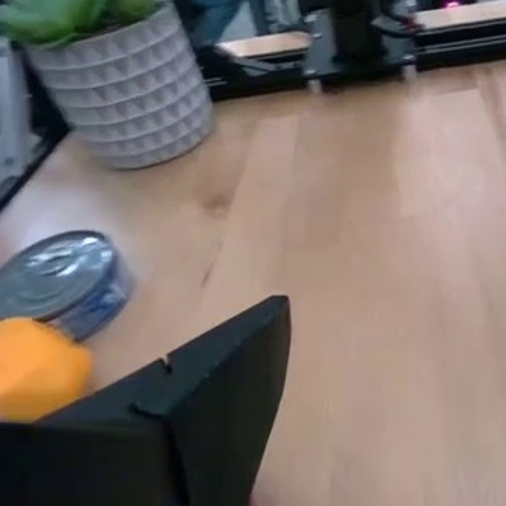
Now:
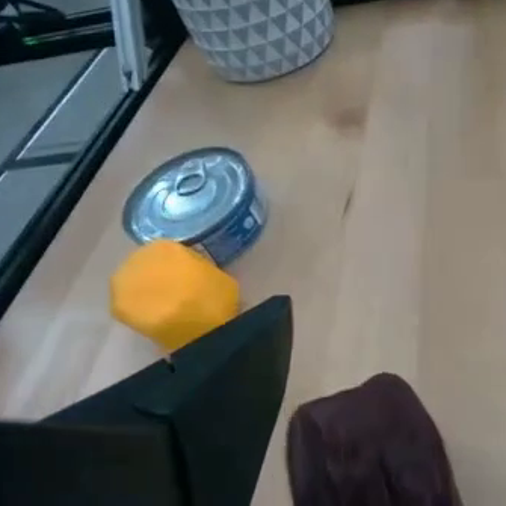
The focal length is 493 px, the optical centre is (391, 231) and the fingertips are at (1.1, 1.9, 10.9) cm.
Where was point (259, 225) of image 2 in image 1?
[121, 300]
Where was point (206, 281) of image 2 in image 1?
[54, 354]
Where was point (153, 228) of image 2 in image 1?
[9, 308]
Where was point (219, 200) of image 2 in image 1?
[80, 279]
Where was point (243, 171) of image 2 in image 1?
[108, 251]
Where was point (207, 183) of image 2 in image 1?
[70, 264]
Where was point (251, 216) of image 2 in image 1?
[111, 293]
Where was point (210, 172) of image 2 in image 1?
[75, 254]
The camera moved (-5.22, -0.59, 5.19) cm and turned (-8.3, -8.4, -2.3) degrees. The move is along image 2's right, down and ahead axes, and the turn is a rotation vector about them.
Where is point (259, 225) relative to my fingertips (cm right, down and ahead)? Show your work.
Same point in image 1: (121, 300)
Lens distortion: small
Without the rotation = (121, 300) rotated by (8.3, 8.4, 2.3) degrees = (209, 217)
Parallax in x = 209 - 259 = -50 px
Pixels from centre = 209 - 391 = -182 px
Depth = (focal length * move right - pixels from centre * move ahead) / parallax = (493 * (-5.22) - (-182) * 5.19) / (-50) = (-2573.46 - (-944.58)) / (-50) = -1628.88 / (-50) = 32.6 cm
Right of the camera = (x - centre x) * depth / focal length = (259 - 391) * 32.6 / 493 = -8.7 cm
Down from the camera = (y - centre y) * depth / focal length = (225 - 231) * 32.6 / 493 = -0.4 cm
From the fingertips = (right, down, depth) - fingertips = (-8.7, -0.4, 32.6) - (1.1, 1.9, 10.9) = (-9.8, -2.3, 21.7) cm
If I closed now, would that point be between the fingertips? no
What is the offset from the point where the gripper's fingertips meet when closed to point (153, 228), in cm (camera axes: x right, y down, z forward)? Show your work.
Same point in image 1: (9, 308)
Lens distortion: small
Without the rotation = (9, 308) rotated by (8.3, 8.4, 2.3) degrees = (115, 220)
Parallax in x = 115 - 153 = -38 px
Pixels from centre = 115 - 391 = -276 px
Depth = (focal length * move right - pixels from centre * move ahead) / parallax = (493 * (-5.22) - (-276) * 5.19) / (-38) = (-2573.46 - (-1432.44)) / (-38) = -1141.02 / (-38) = 30.0 cm
Right of the camera = (x - centre x) * depth / focal length = (153 - 391) * 30.0 / 493 = -14.5 cm
Down from the camera = (y - centre y) * depth / focal length = (228 - 231) * 30.0 / 493 = -0.2 cm
From the fingertips = (right, down, depth) - fingertips = (-14.5, -0.2, 30.0) - (1.1, 1.9, 10.9) = (-15.6, -2.1, 19.1) cm
If I closed now, would that point be between the fingertips? no
